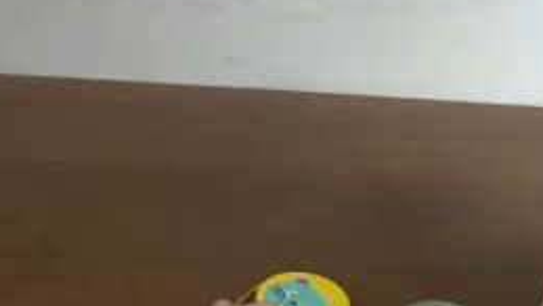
> Is the camera closer to the spot at (405, 221) than to the spot at (315, 74)? Reply YES or NO.
YES
> What's the distance from my viewpoint to the spot at (416, 154) (m)? Use a full sentence.
The spot at (416, 154) sits 0.526 metres from the camera.
> Give an estimate of the distance between the spot at (281, 135) and the spot at (416, 154). (Unit: m) Use a full sentence.
Measured point to point, the spot at (281, 135) and the spot at (416, 154) are 0.107 metres apart.
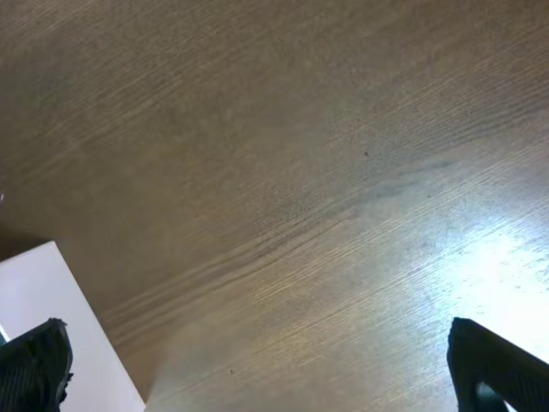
> Is the camera closer to the spot at (39, 172) than to the spot at (20, 358)? Reply YES or NO.
NO
> What's the distance from my viewpoint to the spot at (164, 181) (m)? Use a full sentence.
The spot at (164, 181) sits 0.327 metres from the camera.
> Give an estimate of the distance between the spot at (216, 325) and the spot at (164, 181). (Unit: m) Use a full sentence.
Measured point to point, the spot at (216, 325) and the spot at (164, 181) are 0.143 metres apart.
